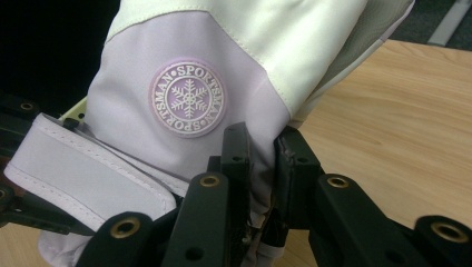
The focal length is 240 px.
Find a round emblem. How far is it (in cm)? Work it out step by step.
Pixel: (187, 91)
Endpoints: (165, 68), (211, 129)
Size in the image = √((211 - 165)² + (129 - 68)²) = 76 px
Physical size ≈ 2.9 cm
Distance = focal length × physical size / size in the image = 240 × 2.9 / 76 = 9.2 cm
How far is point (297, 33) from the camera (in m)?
0.087
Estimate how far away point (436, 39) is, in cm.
112.0
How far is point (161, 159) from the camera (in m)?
0.098
